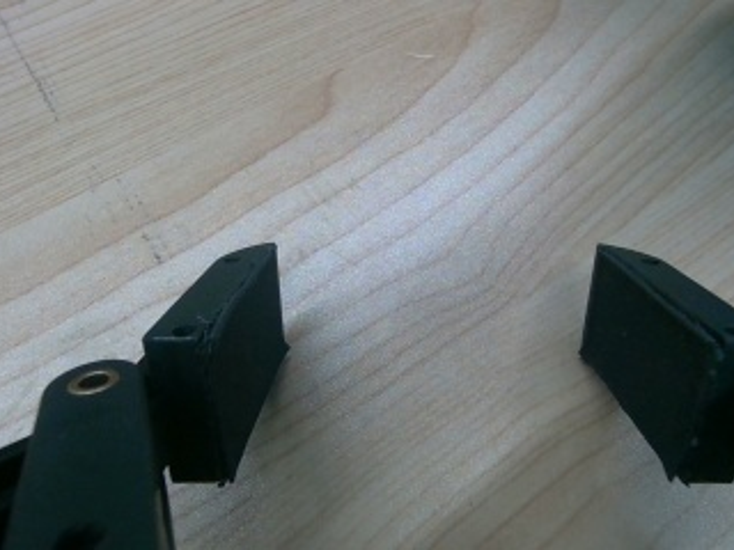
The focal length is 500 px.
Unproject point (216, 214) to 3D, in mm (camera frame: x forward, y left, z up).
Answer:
(128, 38, 15)

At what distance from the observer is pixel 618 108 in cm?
13.8

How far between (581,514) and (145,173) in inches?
5.13

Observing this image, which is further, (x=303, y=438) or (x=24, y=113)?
(x=24, y=113)

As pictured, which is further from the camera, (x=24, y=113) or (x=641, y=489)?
(x=24, y=113)

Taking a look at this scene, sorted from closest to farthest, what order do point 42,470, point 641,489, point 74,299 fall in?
point 42,470
point 641,489
point 74,299

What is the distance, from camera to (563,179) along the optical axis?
4.99 inches

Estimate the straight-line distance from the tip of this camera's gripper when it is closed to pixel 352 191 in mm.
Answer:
39

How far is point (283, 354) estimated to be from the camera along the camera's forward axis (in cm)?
10.8

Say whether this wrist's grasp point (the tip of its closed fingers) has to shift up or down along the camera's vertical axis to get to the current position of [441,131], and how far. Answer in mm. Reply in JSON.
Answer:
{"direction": "up", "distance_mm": 47}

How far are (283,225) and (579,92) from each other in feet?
0.31

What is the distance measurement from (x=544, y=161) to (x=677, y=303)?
0.07 metres

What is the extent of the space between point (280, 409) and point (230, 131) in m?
0.08

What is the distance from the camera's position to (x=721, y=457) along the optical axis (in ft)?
0.22

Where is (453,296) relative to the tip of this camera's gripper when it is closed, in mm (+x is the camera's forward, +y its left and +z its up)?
(1, -3, 3)

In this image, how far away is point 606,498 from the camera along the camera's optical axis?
0.09 metres

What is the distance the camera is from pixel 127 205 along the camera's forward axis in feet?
0.43

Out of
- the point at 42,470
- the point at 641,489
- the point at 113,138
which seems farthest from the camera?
the point at 113,138

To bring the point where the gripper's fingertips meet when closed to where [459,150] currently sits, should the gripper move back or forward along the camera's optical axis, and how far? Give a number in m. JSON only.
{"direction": "forward", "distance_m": 0.021}

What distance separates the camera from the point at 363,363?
10.7cm

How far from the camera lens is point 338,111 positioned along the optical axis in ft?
0.47

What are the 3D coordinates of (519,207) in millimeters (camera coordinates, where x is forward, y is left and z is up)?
(124, -39, 17)

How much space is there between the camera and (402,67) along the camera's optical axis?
0.15m

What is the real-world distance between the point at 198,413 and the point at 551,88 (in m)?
0.13

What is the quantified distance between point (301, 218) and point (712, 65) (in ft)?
0.43

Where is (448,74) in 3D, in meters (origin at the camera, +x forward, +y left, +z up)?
(0.147, -0.024, 0.060)
